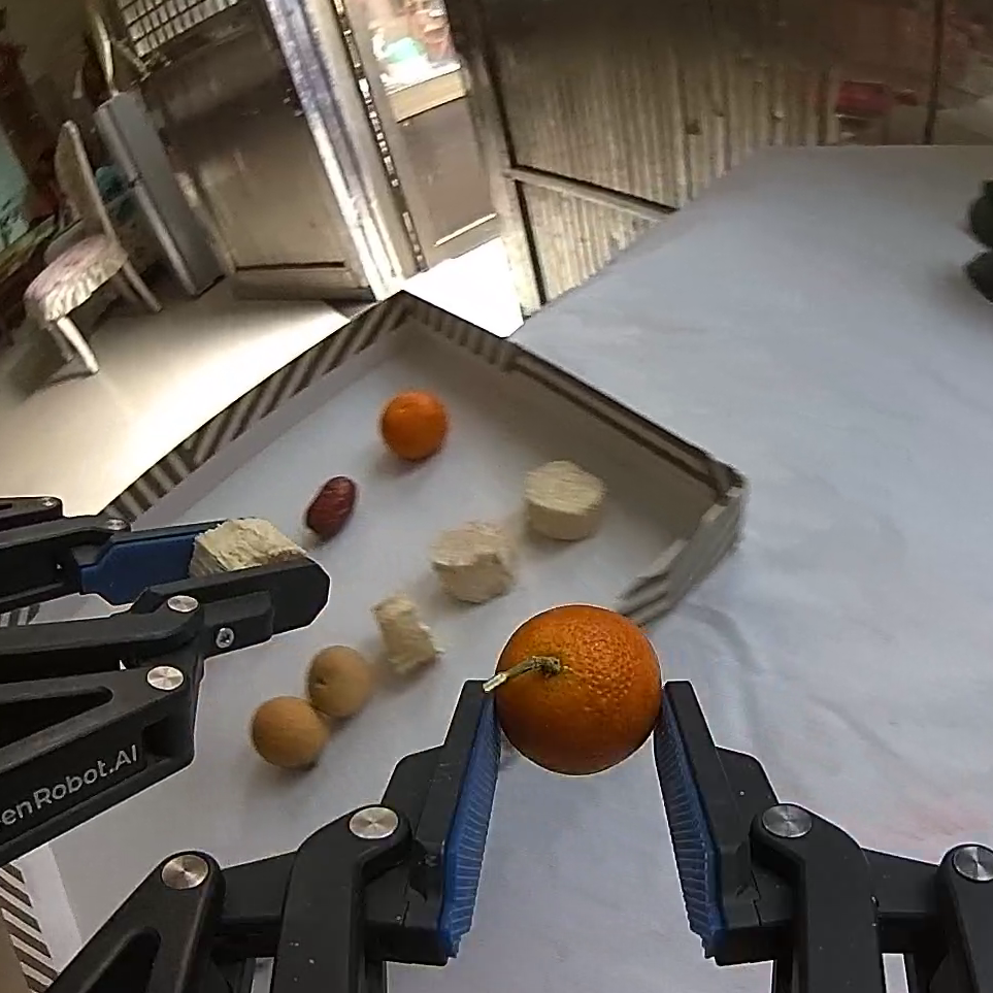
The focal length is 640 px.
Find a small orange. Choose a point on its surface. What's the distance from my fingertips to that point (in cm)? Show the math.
Where the fingertips would meet: at (568, 715), depth ≈ 12.9 cm
Small orange: at (414, 420), depth ≈ 27.3 cm
Ahead = object depth - fingertip depth = 27.3 - 12.9 = 14.4 cm
Right of the fingertips ≈ -6.7 cm
Down from the fingertips ≈ -8.9 cm
Distance = √(ahead² + right² + down²) = √(14.4² + (-6.7)² + (-8.9)²) = 18.2 cm
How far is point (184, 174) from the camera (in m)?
1.75
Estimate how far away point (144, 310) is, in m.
2.32
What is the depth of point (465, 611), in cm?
23.7
